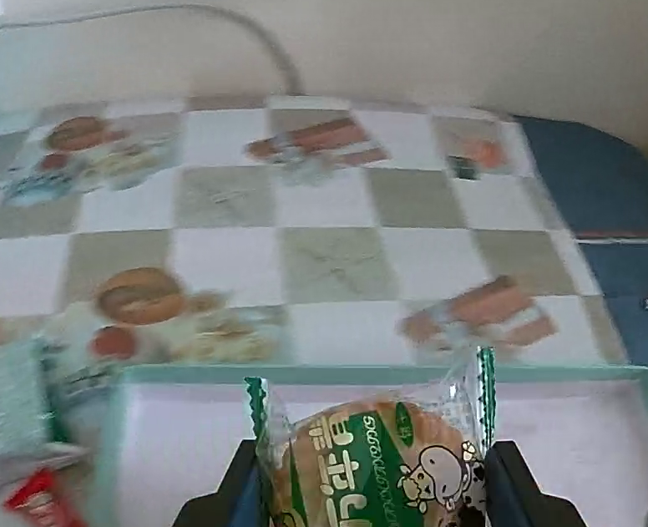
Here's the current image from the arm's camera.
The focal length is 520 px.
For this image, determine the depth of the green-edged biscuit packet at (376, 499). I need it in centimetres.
Approx. 9.6 centimeters

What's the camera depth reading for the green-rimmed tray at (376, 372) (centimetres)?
Approx. 23.5 centimeters

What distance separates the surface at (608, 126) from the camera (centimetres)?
Approx. 49.8 centimeters

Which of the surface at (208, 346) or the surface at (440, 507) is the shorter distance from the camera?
The surface at (440, 507)

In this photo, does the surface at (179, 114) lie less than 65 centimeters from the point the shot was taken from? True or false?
True

